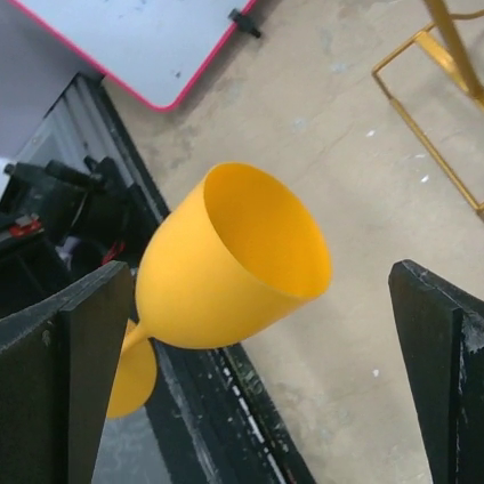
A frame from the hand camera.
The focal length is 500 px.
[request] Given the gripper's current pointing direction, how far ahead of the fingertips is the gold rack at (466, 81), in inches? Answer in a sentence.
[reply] In the pointing direction, the distance still to close between the jaws and the gold rack at (466, 81) is 8.1 inches.
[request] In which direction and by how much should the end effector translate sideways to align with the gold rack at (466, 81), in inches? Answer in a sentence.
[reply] The left-right offset of the gold rack at (466, 81) with respect to the end effector is 5.6 inches right.
